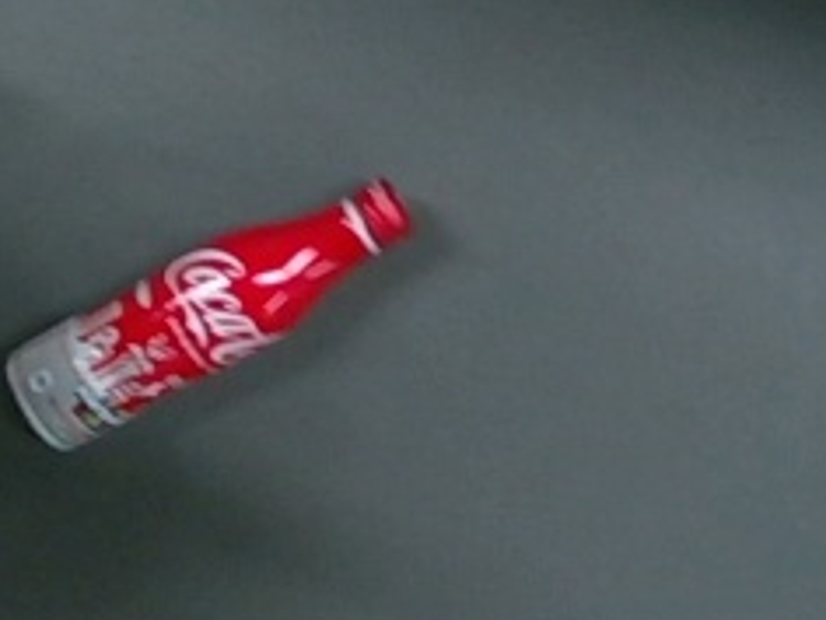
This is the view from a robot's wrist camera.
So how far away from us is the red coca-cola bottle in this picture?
59.5 cm.
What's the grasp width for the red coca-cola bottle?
5.1 cm.
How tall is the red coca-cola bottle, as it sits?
5.0 cm.
